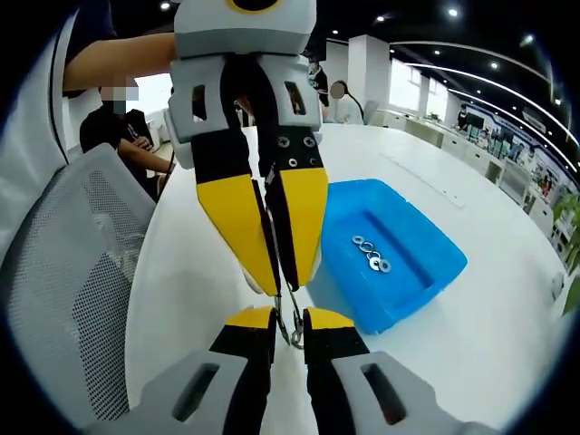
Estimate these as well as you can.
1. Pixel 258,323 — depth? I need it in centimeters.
8.2 centimeters or so.
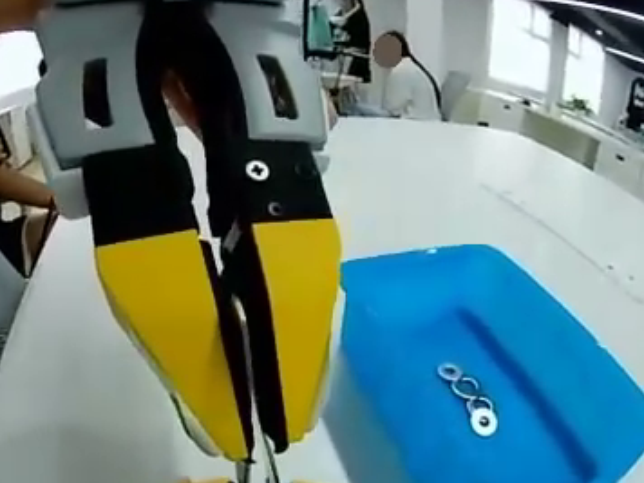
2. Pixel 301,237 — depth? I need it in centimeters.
8.2 centimeters or so.
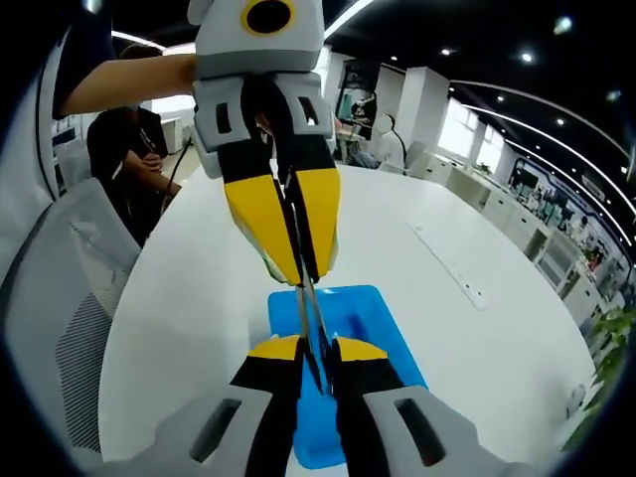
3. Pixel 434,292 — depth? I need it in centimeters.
31.8 centimeters or so.
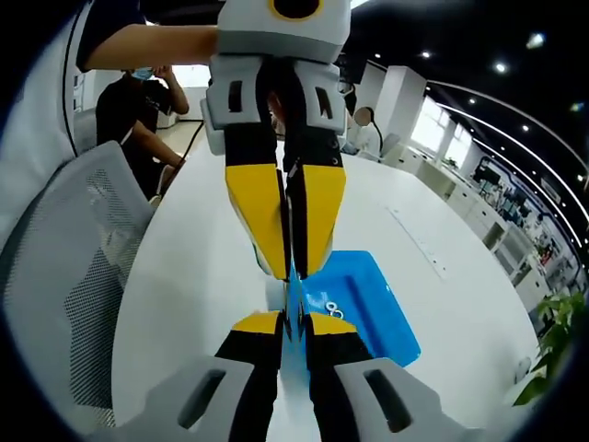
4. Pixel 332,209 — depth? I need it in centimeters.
8.0 centimeters or so.
